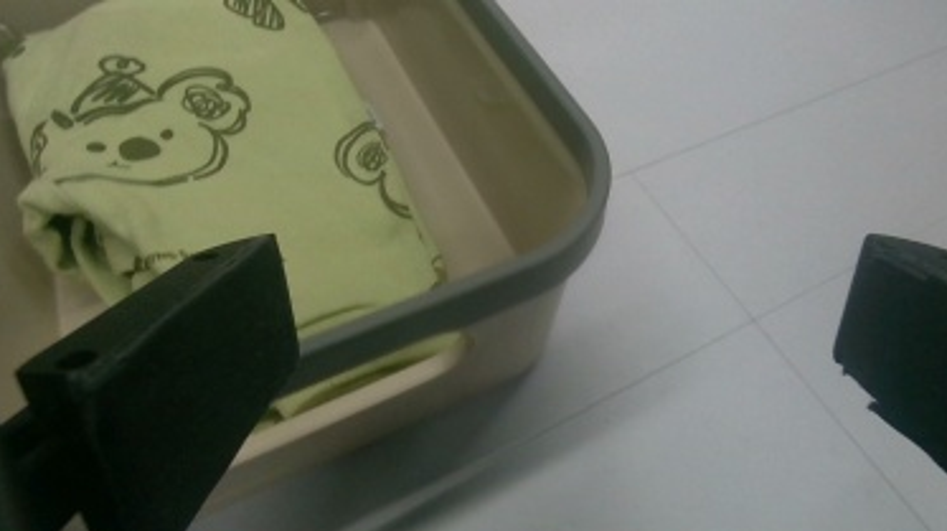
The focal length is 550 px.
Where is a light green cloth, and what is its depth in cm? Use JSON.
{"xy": [201, 135], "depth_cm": 21.9}
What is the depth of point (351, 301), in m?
0.185
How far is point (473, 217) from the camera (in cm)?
24.4
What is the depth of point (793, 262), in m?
0.243
